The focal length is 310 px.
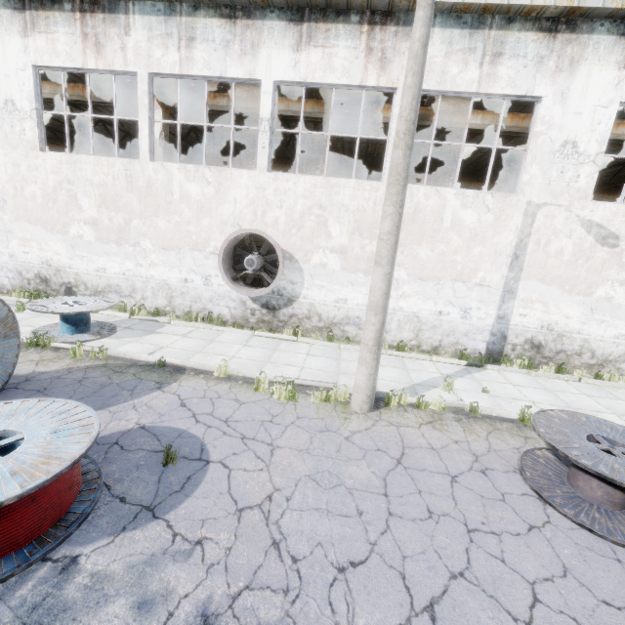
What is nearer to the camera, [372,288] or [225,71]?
[372,288]

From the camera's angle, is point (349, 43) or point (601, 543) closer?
point (601, 543)

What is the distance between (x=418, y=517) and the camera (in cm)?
424

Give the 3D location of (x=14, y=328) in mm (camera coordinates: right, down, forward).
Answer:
(-5810, 314, 6086)

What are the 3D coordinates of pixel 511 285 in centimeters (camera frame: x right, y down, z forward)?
(638, -86, 1003)

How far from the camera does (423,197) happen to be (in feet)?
32.1

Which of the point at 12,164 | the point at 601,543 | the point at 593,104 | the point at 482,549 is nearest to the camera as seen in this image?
the point at 482,549

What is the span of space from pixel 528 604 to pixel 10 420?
251 inches

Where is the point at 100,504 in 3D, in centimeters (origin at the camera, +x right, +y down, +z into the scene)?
(-266, 240, 392)

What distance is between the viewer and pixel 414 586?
3365 mm

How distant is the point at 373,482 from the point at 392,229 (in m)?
4.30

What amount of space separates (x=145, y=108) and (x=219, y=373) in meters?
9.14

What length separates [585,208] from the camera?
9297 millimetres

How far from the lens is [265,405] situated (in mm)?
6531

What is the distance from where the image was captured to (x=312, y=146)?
2345 centimetres

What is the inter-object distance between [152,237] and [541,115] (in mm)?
12786

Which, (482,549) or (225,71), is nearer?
(482,549)

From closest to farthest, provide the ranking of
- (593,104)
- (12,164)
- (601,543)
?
1. (601,543)
2. (593,104)
3. (12,164)

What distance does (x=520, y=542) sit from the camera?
4023 millimetres

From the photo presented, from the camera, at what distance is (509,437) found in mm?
6328

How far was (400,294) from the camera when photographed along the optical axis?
34.5 ft

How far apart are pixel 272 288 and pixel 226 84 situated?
1128 cm

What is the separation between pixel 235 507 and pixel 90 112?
1313 centimetres
